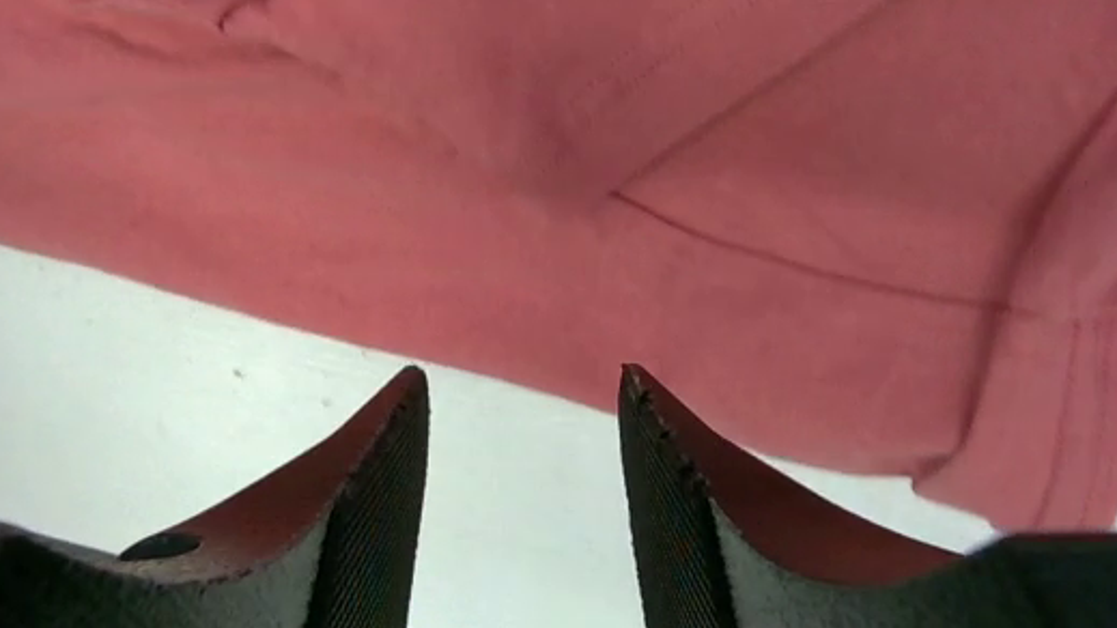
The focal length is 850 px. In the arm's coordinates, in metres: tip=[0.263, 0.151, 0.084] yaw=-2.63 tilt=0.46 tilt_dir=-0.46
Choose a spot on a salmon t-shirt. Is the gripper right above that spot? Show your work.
Salmon t-shirt: at (762, 67)
Going straight down, the gripper lands at: (609, 196)
Gap right in the picture ≈ 0.033 m
Gap up in the picture ≈ 0.035 m
Picture right, in the arm's axes = (cos(yaw), sin(yaw)) = (cos(-2.63), sin(-2.63)) = (-0.872, -0.490)
Picture up, in the arm's axes = (-sin(yaw), cos(yaw)) = (0.490, -0.872)
Move = gap right * picture right + gap up * picture up = 0.033 * (-0.872, -0.490) + 0.035 * (0.490, -0.872) = (-0.012, -0.047) m
New position = tip + move = (0.263, 0.151) + (-0.012, -0.047) = (0.251, 0.104) m
Length of the move = sqrt((-0.012)^2 + (-0.047)^2) = 0.049 m
Lined up (within 0.02 m)? 0.049 >= 0.02, so no
